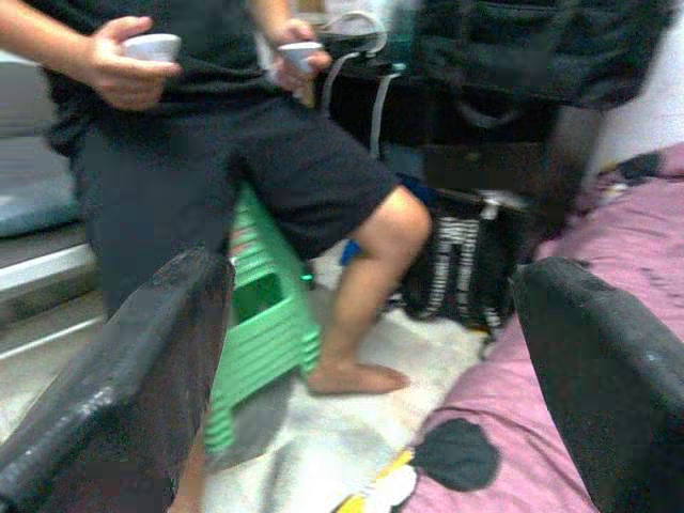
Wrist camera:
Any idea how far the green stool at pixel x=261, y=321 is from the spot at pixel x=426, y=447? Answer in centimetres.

That's roughly 47.4 centimetres.

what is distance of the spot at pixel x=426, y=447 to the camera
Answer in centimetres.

Roughly 47.8 centimetres from the viewpoint.

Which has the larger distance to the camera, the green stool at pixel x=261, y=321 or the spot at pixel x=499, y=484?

Probably the green stool at pixel x=261, y=321.

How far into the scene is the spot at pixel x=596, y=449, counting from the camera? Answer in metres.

Its depth is about 0.073 metres.

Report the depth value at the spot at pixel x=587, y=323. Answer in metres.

Estimated at 0.073 metres.

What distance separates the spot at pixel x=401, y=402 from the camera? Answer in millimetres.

I'd say 1017 millimetres.

